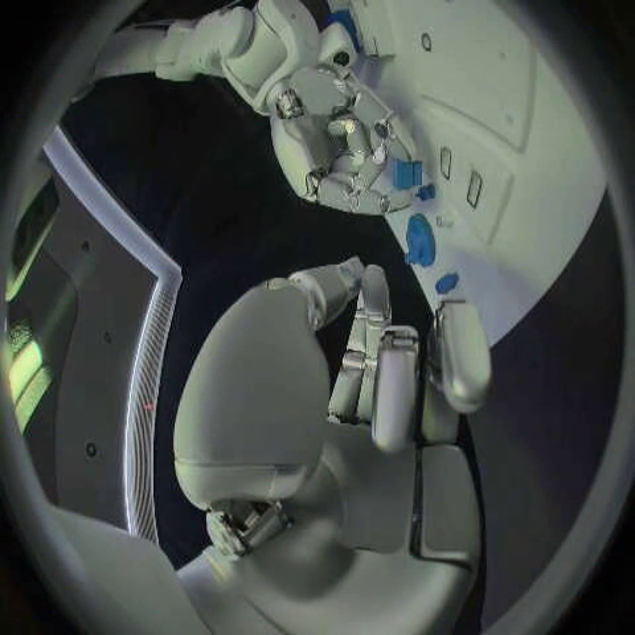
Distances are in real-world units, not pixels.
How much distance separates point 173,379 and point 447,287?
61.65 inches

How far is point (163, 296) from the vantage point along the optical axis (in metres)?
1.296

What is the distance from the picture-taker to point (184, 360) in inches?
42.19

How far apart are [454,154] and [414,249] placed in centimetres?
13.5

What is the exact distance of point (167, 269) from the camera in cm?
140.0

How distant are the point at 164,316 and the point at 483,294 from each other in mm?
1928

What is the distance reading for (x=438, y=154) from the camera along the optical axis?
0.416ft

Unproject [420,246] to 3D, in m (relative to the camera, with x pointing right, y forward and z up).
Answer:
(0.136, 0.227, 0.082)

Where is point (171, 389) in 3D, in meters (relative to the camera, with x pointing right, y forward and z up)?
(-1.114, 1.014, -0.412)

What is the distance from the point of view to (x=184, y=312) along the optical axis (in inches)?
49.88

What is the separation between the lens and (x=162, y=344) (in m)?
1.156

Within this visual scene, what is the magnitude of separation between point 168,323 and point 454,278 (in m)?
1.873

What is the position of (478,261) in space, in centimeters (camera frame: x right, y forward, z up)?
(14.8, 13.3, 4.5)

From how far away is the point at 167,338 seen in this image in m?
1.212

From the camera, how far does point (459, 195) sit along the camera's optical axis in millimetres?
124

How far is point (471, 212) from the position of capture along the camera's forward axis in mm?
118
